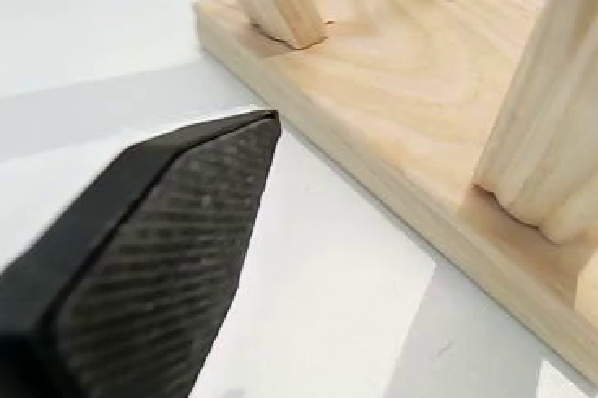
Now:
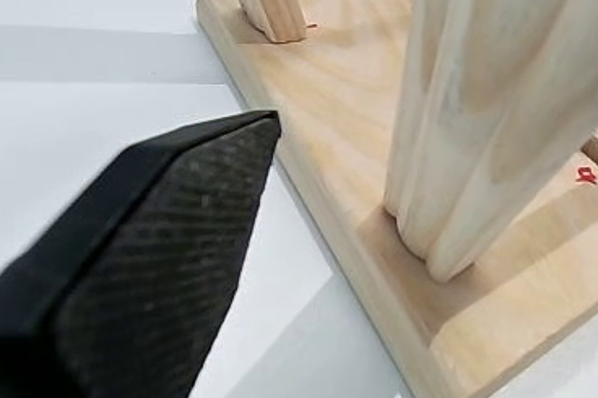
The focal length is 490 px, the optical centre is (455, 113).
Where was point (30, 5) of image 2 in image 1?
[124, 7]
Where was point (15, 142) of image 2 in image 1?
[162, 116]
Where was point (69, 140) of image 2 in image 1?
[207, 108]
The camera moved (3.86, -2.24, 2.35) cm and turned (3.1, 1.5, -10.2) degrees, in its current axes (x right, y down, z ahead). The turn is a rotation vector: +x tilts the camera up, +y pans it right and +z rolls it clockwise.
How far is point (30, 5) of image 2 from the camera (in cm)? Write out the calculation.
Match in image 1: (124, 7)
Lens distortion: small
Corrected for the turn = (124, 7) rotated by (-3.1, -1.5, 10.2) degrees = (132, -25)
Shift in x = 132 − 30 = 102 px
Pixels from centre = 132 − 455 = -323 px
Depth = (focal length × move right − pixels from centre × move ahead) ÷ shift = (490 × 3.86 − (-323) × 2.35) ÷ 102 = (1891.4 − (-759.05)) ÷ 102 = 2650.45 ÷ 102 = 26.0 cm
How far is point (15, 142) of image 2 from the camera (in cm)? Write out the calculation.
Match in image 1: (162, 116)
Lens distortion: small
Corrected for the turn = (162, 116) rotated by (-3.1, -1.5, 10.2) degrees = (147, 89)
Shift in x = 147 − 15 = 132 px
Pixels from centre = 147 − 455 = -308 px
Depth = (focal length × move right − pixels from centre × move ahead) ÷ shift = (490 × 3.86 − (-308) × 2.35) ÷ 132 = (1891.4 − (-723.8)) ÷ 132 = 2615.2 ÷ 132 = 19.8 cm
